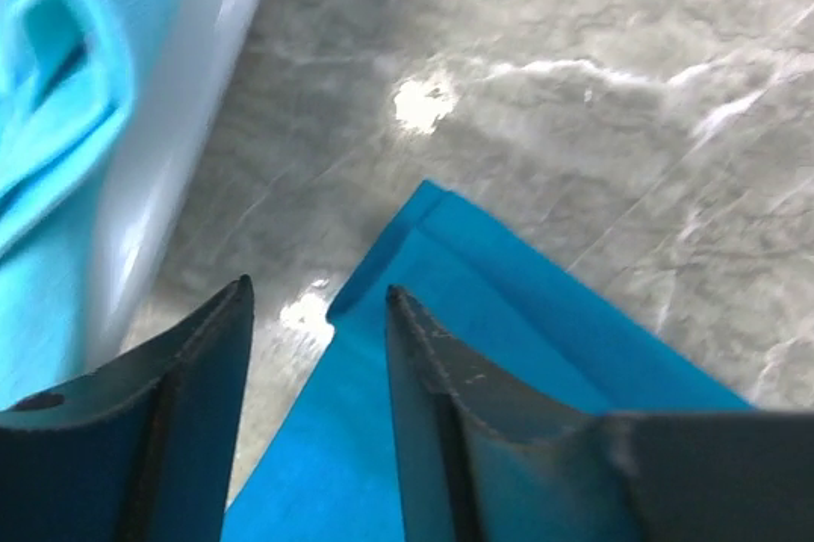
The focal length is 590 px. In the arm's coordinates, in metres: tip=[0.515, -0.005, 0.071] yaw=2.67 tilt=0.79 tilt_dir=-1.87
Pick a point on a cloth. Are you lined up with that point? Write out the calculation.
Cloth: pixel (315, 518)
Where the gripper would land if lowered straight down: (352, 261)
Offset right in the image ≈ -0.013 m
Offset up in the image ≈ -0.098 m
Image right, in the arm's axes = (cos(yaw), sin(yaw)) = (cos(2.67), sin(2.67)) = (-0.891, 0.454)
Image up, in the arm's axes = (-sin(yaw), cos(yaw)) = (-0.454, -0.891)
Move = offset right × image right + offset up × image up = -0.013 × (-0.891, 0.454) + (-0.098) × (-0.454, -0.891) = (0.056, 0.081) m
Target = tip + move = (0.515, -0.005) + (0.056, 0.081) = (0.571, 0.076) m
Length of the move = √(0.056² + 0.081²) = 0.098 m
Lined up (within 0.02 m)? 0.098 ≥ 0.02, so no
